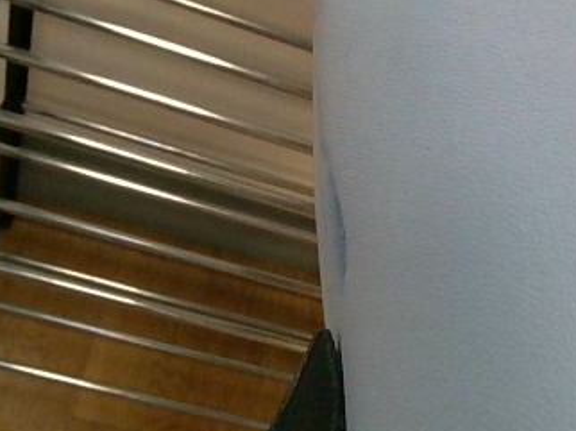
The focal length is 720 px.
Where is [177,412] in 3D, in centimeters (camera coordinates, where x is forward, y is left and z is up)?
(67.1, 10.2, -18.3)

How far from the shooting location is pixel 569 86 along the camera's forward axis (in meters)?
0.07

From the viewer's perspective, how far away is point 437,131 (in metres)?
0.07

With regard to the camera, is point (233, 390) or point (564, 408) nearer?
point (564, 408)

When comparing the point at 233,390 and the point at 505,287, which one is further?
the point at 233,390

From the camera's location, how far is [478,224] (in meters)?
0.07

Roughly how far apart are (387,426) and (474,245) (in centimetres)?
1.9

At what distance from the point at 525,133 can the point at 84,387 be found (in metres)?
0.63

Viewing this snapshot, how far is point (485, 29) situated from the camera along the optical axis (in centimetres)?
7.2

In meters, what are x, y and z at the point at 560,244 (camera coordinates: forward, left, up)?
(0.063, -0.024, -0.003)

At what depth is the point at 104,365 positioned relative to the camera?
66.7 centimetres

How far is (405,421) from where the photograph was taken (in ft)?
0.22

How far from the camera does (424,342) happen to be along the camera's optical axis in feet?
0.22

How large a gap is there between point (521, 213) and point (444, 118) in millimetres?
12

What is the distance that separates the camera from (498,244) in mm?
65

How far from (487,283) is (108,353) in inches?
25.60

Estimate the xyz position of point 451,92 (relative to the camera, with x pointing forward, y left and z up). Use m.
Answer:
(0.071, -0.016, 0.012)

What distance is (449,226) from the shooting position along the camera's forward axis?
67 millimetres
